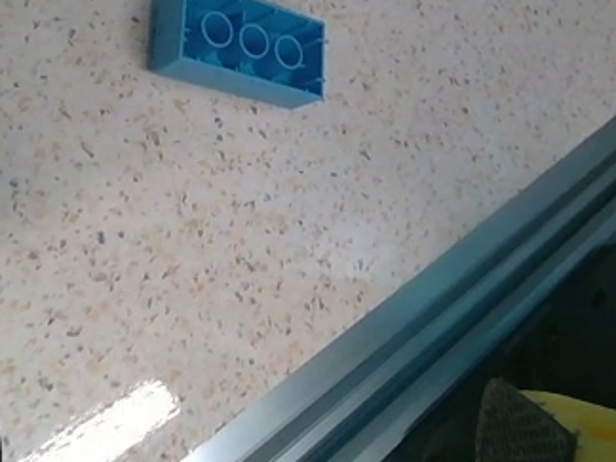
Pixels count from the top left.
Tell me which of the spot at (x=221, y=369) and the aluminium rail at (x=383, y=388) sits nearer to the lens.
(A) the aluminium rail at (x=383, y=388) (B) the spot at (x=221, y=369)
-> B
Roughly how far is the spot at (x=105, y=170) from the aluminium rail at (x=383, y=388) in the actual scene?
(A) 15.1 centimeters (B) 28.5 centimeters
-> A
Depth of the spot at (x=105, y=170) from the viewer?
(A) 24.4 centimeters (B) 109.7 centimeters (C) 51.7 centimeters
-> A
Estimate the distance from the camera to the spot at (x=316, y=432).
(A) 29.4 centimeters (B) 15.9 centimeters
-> A
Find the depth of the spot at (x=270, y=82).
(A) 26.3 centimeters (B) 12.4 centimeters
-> A
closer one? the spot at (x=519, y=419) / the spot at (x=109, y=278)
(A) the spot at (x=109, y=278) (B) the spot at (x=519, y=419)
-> B
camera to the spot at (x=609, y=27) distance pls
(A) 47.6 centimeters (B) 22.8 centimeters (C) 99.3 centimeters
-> A
